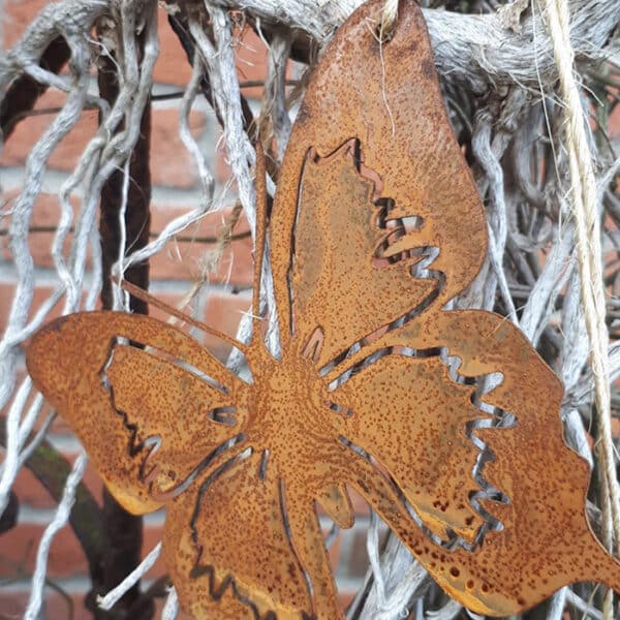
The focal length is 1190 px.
The estimated width of the butterfly upper wing located at (136, 401) is 10 cm.
The overall length of the butterfly antenna located at (258, 237) works out to 9 cm.
In the real scene, the butterfly antenna located at (258, 237) and the butterfly upper wing located at (136, 401) are separated by 9 cm, point to point.
